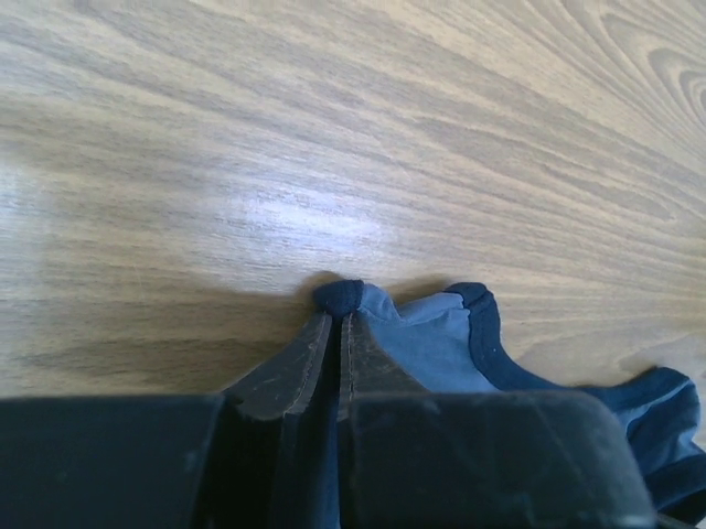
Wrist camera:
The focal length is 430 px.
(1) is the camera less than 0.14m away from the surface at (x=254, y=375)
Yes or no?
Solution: Yes
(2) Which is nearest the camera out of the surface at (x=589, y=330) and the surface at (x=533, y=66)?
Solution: That would be the surface at (x=533, y=66).
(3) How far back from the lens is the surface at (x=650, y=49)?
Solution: Somewhere near 0.221m.
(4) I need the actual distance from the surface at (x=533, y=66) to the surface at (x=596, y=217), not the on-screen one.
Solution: That's roughly 0.089m.
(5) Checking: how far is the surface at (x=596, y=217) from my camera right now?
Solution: About 0.225m from the camera.
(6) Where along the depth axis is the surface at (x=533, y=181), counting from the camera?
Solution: That's 0.195m.
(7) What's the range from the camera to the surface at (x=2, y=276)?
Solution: Roughly 0.105m from the viewpoint.
